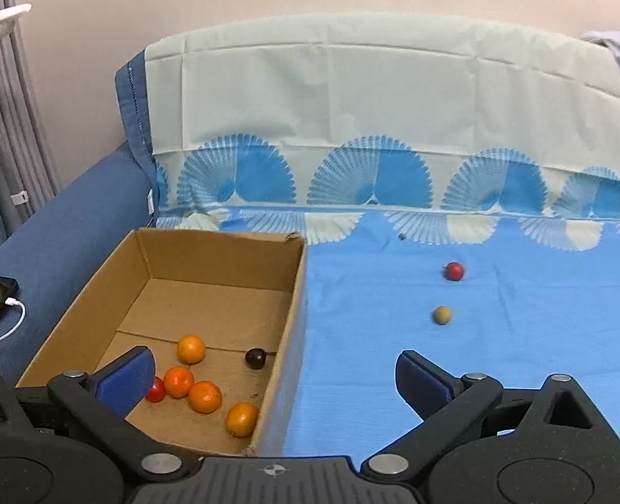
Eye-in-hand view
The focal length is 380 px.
Query: So is the small red fruit seen at <453, 270> further from the camera than 200cm, would you say?
Result: no
Query: What is the distance between the camera and the patterned cloth seen at <383, 87>? Round it.
Result: around 74cm
Query: Of the two, point <469, 92> and the dark fruit seen at <255, 358>, which is closest to the camera?
Result: the dark fruit seen at <255, 358>
Query: Checking: how far is point <40, 116> from my camera right now? Round it.
Result: around 95cm
Query: What's the distance from my viewpoint to the blue sheet seen at <537, 330>? Round it.
Result: around 54cm
Query: Checking: how far is point <550, 246> from my camera right now? Round it.
Result: around 71cm
